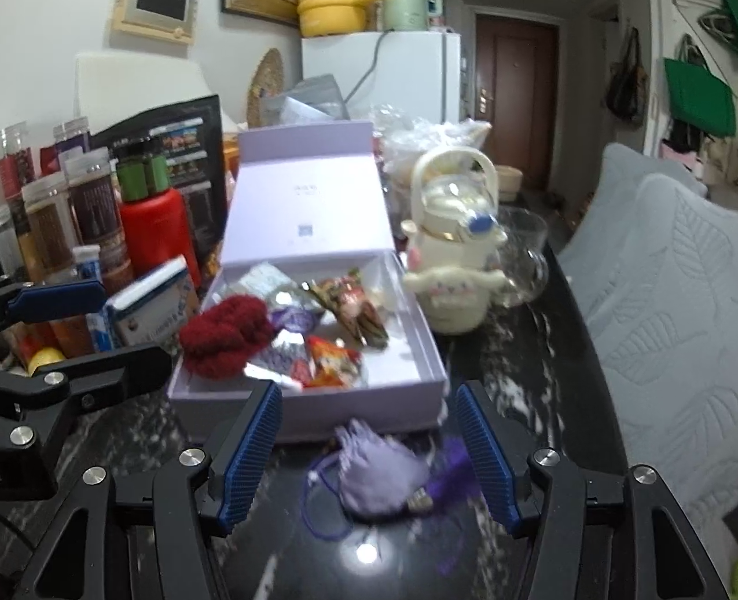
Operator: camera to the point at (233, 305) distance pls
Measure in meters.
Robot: I'd say 0.328 m.
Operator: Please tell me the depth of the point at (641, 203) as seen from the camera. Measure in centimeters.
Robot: 40.5 cm, roughly.
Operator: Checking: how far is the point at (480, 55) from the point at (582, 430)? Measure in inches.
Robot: Somewhere around 154.8 in.
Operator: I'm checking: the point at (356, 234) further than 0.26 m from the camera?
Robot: Yes
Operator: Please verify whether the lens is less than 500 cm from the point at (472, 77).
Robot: Yes
